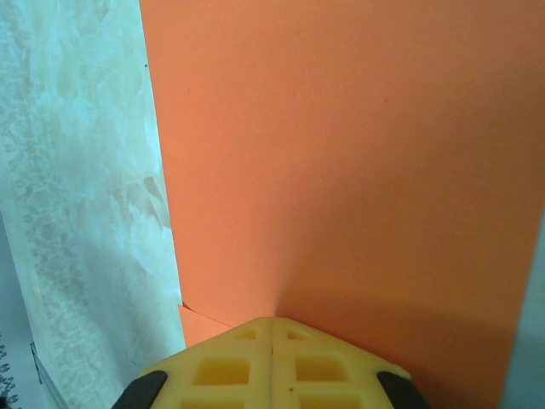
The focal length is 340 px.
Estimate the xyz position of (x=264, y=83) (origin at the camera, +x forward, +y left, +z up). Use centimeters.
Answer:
(7.7, 0.2, 2.9)

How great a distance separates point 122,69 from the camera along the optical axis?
0.127 metres

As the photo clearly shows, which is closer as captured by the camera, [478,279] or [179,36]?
[478,279]

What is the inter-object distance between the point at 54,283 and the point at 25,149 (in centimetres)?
12.1

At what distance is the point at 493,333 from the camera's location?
0.055m

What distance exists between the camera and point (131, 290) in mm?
169

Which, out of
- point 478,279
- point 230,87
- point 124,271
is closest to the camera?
point 478,279

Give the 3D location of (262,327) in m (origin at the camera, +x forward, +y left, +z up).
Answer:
(0.083, 0.002, -0.030)

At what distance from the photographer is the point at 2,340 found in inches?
20.82

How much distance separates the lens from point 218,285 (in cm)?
10.8

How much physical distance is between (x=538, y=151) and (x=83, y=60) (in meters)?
0.172

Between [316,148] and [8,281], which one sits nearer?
[316,148]

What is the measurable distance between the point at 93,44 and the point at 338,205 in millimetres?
133

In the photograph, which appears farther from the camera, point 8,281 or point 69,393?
point 8,281

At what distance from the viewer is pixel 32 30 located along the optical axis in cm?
19.4

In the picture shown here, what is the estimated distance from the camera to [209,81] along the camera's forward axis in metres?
0.090

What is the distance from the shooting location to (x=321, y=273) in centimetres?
7.7

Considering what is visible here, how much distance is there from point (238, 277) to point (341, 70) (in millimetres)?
64

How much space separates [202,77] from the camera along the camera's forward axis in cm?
9.2

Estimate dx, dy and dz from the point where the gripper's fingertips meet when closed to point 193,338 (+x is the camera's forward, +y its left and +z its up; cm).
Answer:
(3.6, 3.1, -1.5)

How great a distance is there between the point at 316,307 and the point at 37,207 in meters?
0.299

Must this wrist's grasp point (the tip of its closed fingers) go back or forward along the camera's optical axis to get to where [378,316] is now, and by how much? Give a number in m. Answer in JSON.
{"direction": "back", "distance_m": 0.024}

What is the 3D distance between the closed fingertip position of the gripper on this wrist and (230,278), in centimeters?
2.2

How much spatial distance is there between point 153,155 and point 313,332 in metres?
0.085

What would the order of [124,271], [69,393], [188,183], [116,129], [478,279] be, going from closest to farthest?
[478,279], [188,183], [116,129], [124,271], [69,393]

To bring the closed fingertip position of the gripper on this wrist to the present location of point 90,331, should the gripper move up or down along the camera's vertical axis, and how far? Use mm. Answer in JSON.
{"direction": "down", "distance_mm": 57}

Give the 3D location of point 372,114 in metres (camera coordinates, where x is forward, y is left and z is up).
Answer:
(0.061, -0.018, 0.017)
